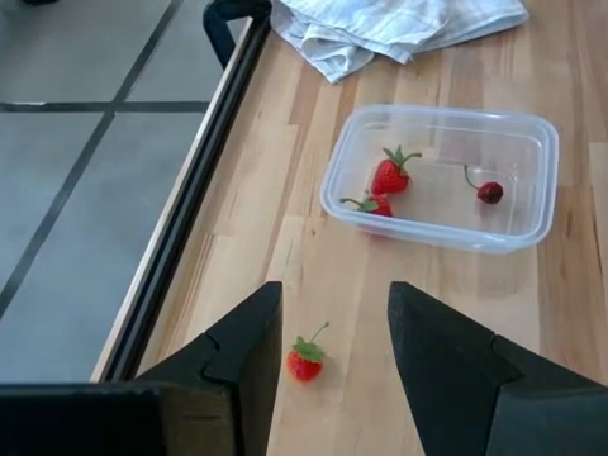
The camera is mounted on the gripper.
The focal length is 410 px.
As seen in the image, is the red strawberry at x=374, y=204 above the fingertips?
yes
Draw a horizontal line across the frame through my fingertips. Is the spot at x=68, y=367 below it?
yes
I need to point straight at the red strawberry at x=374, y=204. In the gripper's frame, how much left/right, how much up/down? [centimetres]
right: 5.1, down: 4.9
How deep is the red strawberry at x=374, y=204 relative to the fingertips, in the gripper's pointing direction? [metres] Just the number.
0.265
